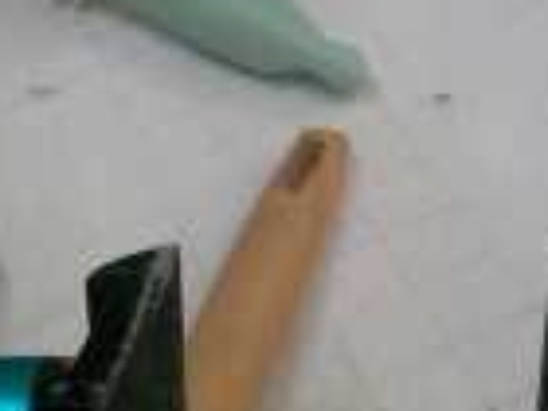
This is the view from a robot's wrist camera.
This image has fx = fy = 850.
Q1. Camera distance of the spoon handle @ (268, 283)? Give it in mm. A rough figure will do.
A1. 205 mm

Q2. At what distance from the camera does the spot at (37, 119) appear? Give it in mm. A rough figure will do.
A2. 290 mm

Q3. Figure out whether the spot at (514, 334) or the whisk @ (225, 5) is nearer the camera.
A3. The spot at (514, 334)

